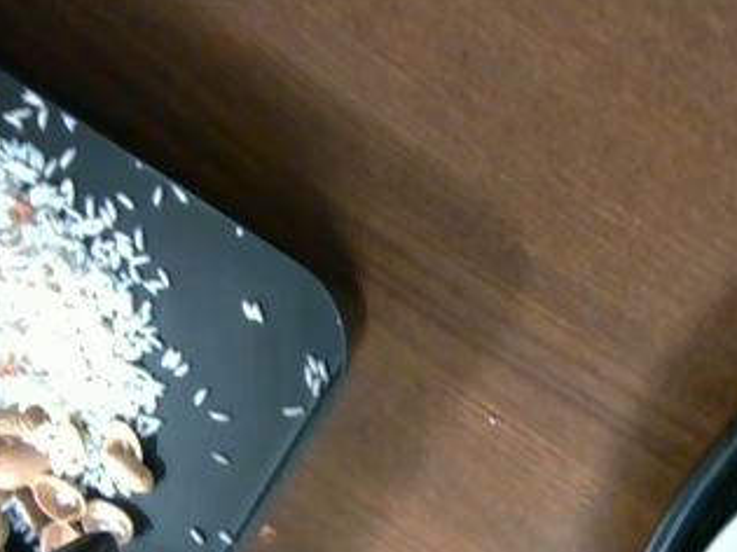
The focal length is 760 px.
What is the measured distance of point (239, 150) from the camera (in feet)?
0.822

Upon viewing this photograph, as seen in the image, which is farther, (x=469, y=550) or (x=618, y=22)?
(x=469, y=550)

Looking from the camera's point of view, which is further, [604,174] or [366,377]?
[366,377]

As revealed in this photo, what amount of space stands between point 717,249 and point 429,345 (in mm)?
93

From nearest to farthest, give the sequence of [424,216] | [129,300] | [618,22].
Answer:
1. [618,22]
2. [424,216]
3. [129,300]

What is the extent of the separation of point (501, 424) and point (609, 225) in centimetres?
7.1

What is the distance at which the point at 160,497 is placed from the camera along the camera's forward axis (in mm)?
270

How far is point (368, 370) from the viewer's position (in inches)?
9.72

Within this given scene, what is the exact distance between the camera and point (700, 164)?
0.210m

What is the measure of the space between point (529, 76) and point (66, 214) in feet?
0.503

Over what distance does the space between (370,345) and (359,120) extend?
7.0 cm

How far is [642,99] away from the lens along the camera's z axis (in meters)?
0.213

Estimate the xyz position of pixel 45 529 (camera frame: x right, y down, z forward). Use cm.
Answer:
(-10.9, 8.7, 27.9)

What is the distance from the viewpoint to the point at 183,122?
255mm

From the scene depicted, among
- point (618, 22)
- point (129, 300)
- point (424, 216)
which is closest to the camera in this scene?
point (618, 22)

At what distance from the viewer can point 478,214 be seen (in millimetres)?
231

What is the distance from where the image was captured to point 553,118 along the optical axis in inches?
8.70

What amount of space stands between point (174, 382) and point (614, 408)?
0.469 feet

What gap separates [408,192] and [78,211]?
0.350ft

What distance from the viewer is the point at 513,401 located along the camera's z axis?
0.234 m

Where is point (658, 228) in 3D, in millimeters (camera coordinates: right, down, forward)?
(86, -14, 215)

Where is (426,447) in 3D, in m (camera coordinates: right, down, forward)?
(0.019, 0.055, 0.244)

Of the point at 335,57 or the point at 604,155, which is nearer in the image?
the point at 604,155
